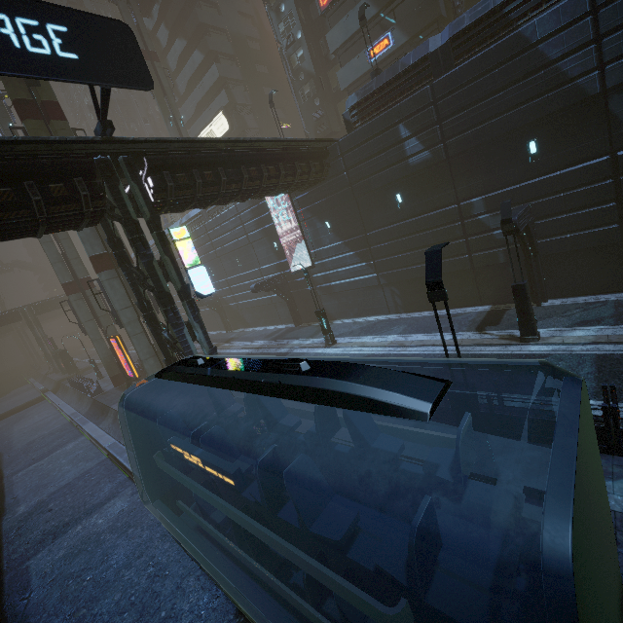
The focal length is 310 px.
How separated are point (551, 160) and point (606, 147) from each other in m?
1.79

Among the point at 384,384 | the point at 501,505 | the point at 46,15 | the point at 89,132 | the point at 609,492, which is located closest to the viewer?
the point at 384,384

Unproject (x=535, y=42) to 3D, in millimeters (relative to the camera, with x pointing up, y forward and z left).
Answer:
(10936, 12656, -9116)

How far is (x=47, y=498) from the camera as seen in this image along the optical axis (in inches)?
627

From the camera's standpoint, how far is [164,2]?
4019 cm

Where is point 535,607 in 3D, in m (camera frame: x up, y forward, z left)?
(-3.75, 3.94, -2.84)

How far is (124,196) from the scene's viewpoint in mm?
11914

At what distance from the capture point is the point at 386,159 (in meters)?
18.1

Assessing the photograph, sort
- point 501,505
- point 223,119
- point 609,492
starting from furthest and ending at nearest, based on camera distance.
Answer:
point 223,119, point 609,492, point 501,505

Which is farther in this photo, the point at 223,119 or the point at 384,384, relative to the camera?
the point at 223,119

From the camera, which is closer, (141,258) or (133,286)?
(141,258)

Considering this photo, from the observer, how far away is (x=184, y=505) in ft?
20.2

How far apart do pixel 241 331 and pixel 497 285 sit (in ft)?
82.0

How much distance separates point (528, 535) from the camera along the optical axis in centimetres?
418

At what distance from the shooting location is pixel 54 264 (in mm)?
26219

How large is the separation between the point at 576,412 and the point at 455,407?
5.10 meters

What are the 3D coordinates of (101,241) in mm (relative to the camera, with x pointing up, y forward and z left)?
(4441, 19875, 13385)

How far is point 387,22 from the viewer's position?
24000 mm

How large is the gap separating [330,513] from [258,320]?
30000 mm

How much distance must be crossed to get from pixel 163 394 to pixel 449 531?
6.67 metres

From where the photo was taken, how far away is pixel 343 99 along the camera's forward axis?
102 feet

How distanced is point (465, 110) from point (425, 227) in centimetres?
577

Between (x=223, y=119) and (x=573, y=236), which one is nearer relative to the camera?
(x=573, y=236)
